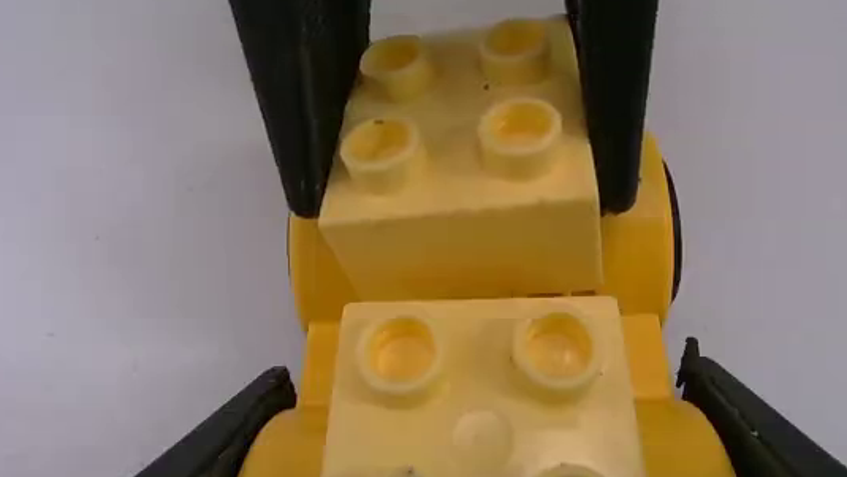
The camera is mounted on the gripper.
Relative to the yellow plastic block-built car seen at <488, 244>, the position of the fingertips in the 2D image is lower.
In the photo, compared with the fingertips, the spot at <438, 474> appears lower.
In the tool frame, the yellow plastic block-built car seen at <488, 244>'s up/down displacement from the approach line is 0.034 metres up.
